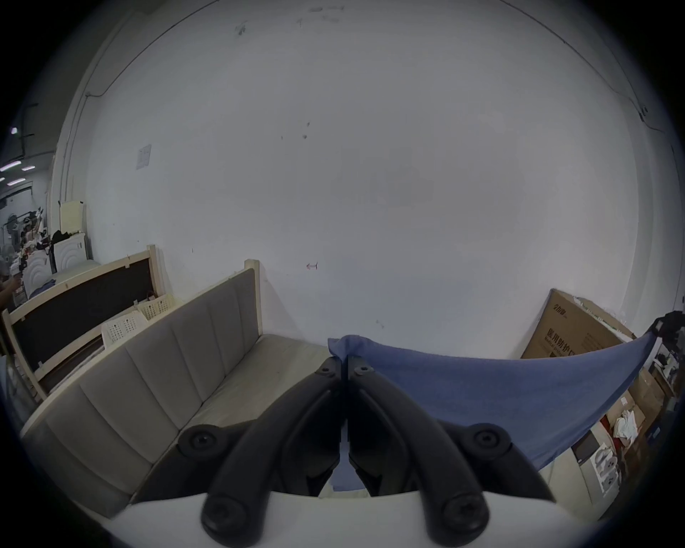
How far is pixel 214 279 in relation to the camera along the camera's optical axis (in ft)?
3.183

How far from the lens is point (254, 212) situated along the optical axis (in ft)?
2.713

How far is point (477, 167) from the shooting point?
62.6 cm

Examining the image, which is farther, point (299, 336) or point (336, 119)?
point (299, 336)

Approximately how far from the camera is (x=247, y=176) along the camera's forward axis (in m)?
0.781

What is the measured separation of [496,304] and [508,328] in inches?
7.49

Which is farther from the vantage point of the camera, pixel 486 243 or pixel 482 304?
pixel 482 304

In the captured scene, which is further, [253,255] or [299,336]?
[299,336]

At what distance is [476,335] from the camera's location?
0.842 meters

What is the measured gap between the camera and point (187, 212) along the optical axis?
34.69 inches

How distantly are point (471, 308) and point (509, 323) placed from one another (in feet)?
0.929

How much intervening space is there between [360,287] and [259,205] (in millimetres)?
572

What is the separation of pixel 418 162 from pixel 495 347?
99.5cm

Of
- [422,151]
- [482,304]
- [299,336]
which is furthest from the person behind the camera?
[299,336]

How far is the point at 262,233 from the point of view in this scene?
0.851 meters

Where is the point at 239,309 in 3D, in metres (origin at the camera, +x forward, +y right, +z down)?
(0.752, -0.418, 0.141)

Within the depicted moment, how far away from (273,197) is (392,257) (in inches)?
22.01

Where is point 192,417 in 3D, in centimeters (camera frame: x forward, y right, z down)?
(44.2, -50.3, 47.7)

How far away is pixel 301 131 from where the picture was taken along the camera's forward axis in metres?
0.693

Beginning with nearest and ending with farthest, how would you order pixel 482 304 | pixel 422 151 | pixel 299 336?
pixel 422 151 < pixel 482 304 < pixel 299 336

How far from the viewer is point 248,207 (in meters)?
0.823

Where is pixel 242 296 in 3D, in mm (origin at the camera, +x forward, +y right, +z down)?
(762, -409, 87)

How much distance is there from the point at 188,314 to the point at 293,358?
500mm
